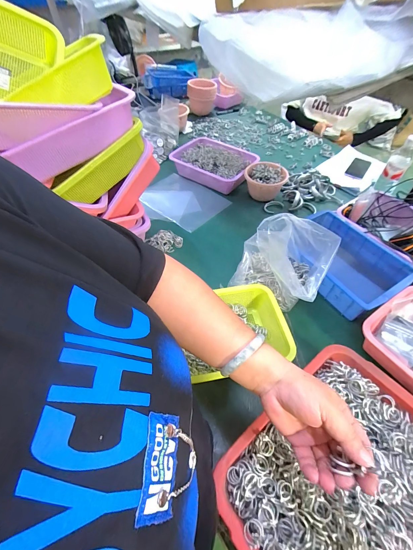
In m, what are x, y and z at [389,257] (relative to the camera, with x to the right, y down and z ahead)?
(0.474, -0.046, 0.645)

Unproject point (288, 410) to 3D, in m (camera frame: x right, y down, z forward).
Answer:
(0.085, 0.140, 0.257)

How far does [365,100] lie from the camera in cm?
114.2

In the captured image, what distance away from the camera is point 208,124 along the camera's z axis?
4.237 ft

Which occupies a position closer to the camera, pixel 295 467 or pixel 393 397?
pixel 295 467

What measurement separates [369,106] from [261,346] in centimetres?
144.1

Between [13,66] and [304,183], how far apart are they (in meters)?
0.860

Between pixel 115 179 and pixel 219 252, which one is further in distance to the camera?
pixel 219 252

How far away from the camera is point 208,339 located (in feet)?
0.943

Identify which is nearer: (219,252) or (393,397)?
(393,397)

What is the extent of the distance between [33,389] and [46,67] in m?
0.678

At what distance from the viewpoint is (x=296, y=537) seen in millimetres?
314

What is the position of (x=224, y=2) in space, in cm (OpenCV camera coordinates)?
(3.0, -44.3, 40.9)

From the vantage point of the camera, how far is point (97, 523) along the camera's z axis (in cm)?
11.6

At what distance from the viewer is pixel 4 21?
0.478 metres

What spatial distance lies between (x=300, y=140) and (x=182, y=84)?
0.809 meters

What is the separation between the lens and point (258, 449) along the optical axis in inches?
14.64

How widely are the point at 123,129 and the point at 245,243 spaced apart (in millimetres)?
359

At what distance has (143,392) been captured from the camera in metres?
0.161

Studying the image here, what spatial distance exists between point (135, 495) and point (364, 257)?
2.501 ft

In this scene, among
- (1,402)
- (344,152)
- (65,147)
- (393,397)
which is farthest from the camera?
(344,152)

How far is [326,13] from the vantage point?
34.9 centimetres

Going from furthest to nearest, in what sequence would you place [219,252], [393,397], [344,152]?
[344,152], [219,252], [393,397]
